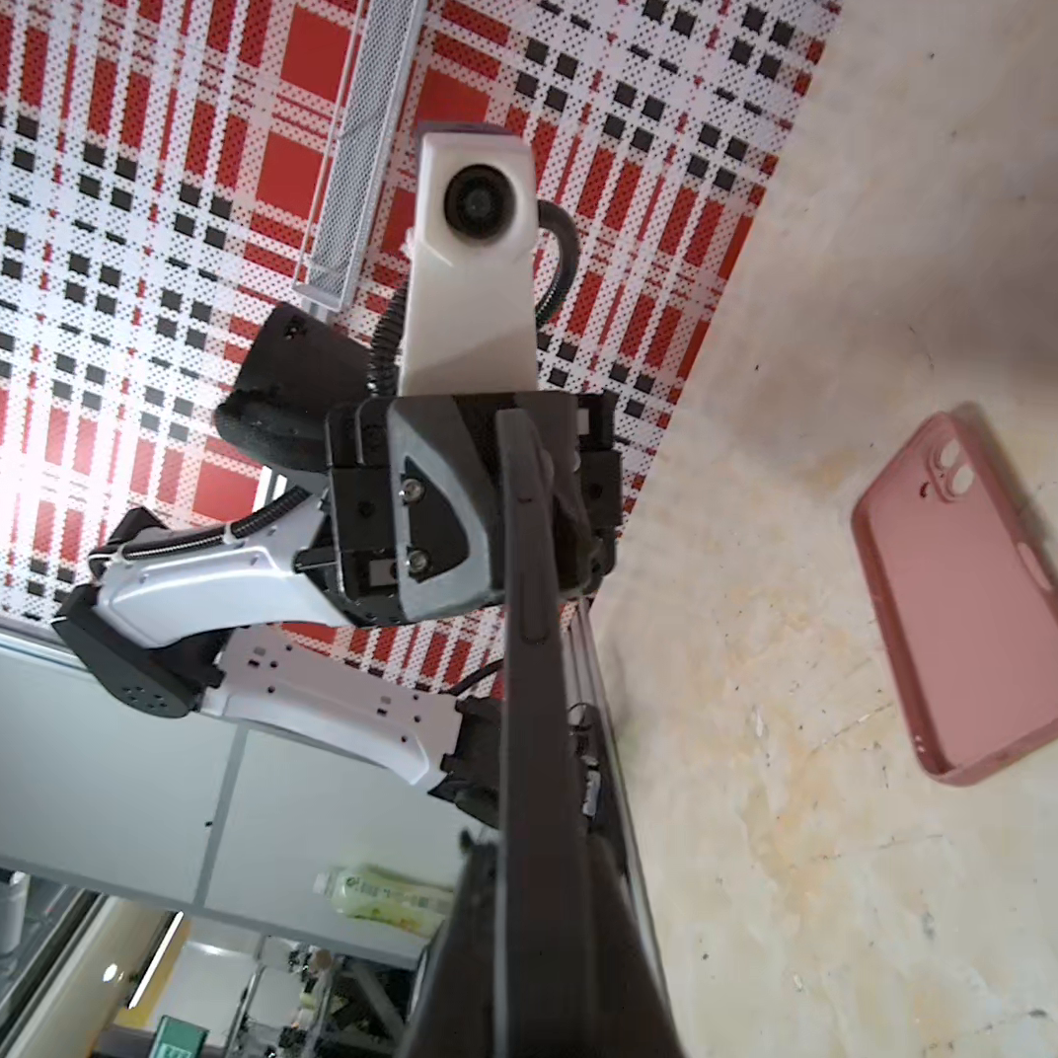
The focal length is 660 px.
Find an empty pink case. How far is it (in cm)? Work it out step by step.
Position in the image: (980, 598)
Opposite edges: (883, 638), (1045, 549)
Span in pixels = √((1045 - 883)² + (638 - 549)²) = 185 px
Real span ≈ 7.7 cm
Distance = focal length × real span / span in pixels = 660 × 7.7 / 185 = 27.5 cm
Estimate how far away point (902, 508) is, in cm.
33.3
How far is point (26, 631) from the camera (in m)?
0.900
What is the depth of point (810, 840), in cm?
32.4
